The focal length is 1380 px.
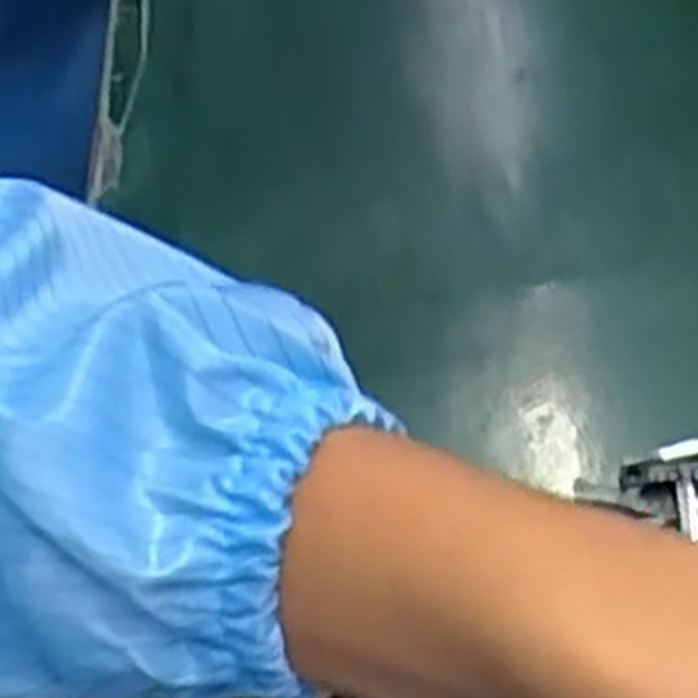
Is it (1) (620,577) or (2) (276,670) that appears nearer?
(1) (620,577)

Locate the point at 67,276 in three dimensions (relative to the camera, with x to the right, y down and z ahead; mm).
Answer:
(-55, -14, 277)

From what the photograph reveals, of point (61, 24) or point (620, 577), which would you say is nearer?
point (620, 577)

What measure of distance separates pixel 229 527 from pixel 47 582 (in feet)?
0.109

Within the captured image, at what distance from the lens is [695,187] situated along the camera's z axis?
0.379m

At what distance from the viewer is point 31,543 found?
0.242 m

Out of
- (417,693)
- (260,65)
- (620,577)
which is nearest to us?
(620,577)

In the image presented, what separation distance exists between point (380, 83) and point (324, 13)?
1.91 inches

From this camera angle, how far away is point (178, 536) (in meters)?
0.239

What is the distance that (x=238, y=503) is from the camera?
0.238 m

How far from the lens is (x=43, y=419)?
236 millimetres

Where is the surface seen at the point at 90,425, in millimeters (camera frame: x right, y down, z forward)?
(-43, 13, 239)

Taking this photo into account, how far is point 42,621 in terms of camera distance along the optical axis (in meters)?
0.248

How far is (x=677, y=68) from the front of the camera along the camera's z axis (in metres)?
0.410

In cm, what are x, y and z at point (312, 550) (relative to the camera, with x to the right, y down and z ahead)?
(-0.6, 3.3, 23.3)

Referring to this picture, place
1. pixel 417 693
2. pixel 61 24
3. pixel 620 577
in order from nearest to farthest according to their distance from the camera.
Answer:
1. pixel 620 577
2. pixel 417 693
3. pixel 61 24

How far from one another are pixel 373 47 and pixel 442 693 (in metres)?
0.252

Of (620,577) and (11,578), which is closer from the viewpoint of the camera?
(620,577)

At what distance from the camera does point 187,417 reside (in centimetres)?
24.3

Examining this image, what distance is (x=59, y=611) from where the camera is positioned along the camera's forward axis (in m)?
0.246

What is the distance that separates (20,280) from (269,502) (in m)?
0.071
